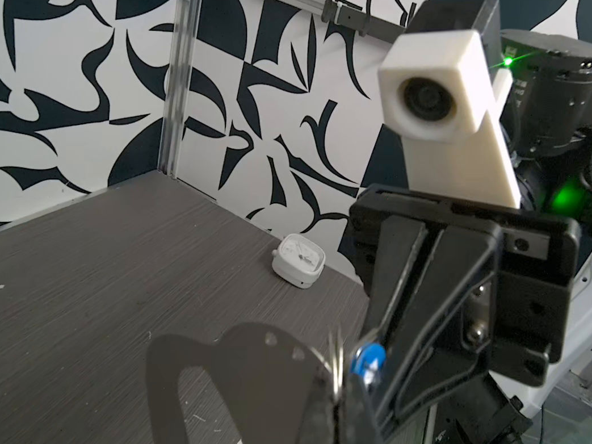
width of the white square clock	9.4 centimeters.
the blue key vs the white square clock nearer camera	The blue key.
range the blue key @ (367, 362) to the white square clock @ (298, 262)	60.1 centimeters.
